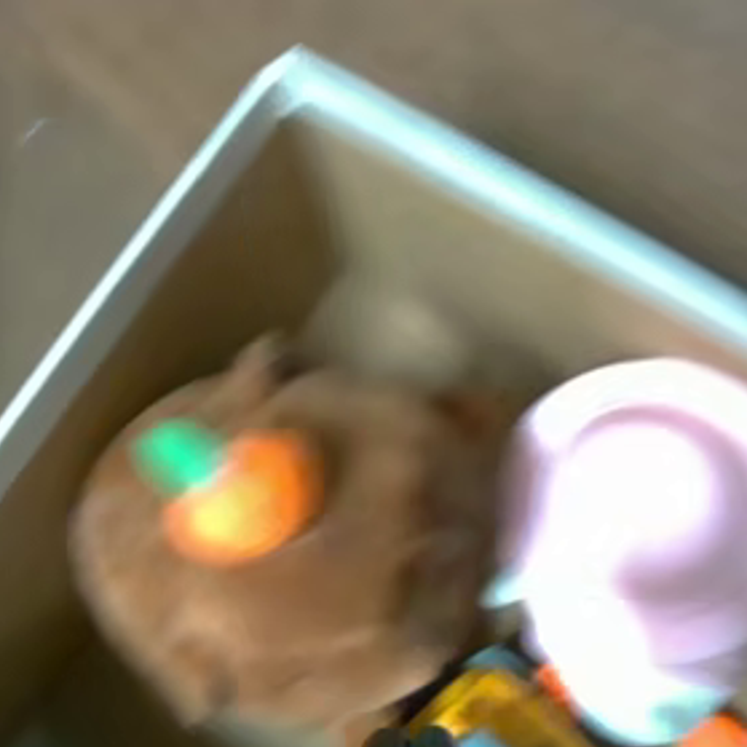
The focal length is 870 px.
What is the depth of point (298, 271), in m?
0.239
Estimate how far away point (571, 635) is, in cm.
18.9
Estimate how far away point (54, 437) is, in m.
0.175
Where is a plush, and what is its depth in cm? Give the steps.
Location: (287, 638)
Opposite edges: (256, 716), (312, 370)
Span in the image = √((312 - 256)² + (716 - 370)²) = 351 px
True span ≈ 6.4 cm
Distance from the camera = focal length · true span / span in the image = 870 · 6.4 / 351 = 15.9 cm
